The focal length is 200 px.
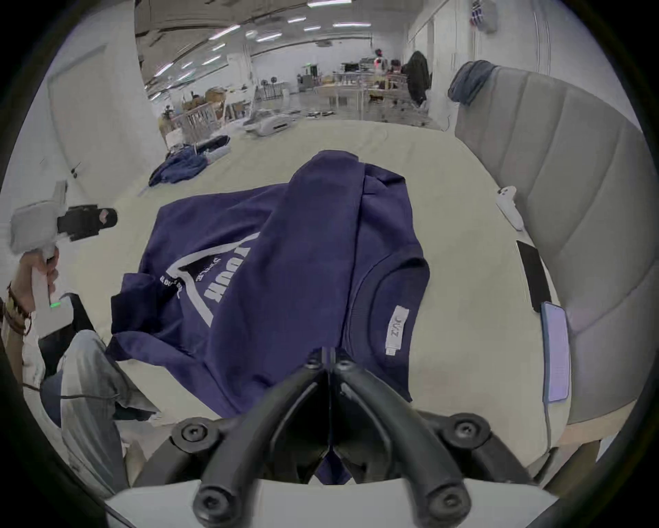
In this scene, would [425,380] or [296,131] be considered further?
[296,131]

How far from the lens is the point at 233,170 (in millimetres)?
504

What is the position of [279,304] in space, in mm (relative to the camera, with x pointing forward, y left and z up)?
(216, 57, -46)

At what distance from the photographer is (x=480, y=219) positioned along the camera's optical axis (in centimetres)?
31.1

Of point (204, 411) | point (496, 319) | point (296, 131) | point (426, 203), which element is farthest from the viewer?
point (296, 131)

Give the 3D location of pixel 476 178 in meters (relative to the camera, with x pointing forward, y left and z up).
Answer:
(0.409, -0.409, 0.239)

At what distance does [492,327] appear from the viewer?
191 millimetres

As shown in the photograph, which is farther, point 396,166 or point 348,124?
point 348,124

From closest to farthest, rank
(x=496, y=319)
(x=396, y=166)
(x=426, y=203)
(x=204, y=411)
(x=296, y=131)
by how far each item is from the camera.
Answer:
(x=204, y=411)
(x=496, y=319)
(x=426, y=203)
(x=396, y=166)
(x=296, y=131)

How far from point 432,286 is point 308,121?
3.216 ft

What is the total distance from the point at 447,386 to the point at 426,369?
1.34 inches

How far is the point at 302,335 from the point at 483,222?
386 millimetres

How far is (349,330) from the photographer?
0.199 meters

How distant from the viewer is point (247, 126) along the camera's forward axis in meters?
0.717

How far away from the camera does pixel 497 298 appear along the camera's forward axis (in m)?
0.213

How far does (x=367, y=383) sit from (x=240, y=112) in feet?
21.591

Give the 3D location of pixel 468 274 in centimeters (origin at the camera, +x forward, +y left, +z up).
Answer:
(24.1, -20.4, -1.5)

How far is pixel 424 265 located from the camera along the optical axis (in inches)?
9.72

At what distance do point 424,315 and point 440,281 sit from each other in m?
0.059

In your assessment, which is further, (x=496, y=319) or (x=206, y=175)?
(x=206, y=175)

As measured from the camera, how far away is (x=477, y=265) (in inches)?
9.82

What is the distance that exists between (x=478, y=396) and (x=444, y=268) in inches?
7.08

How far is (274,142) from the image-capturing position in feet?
2.032
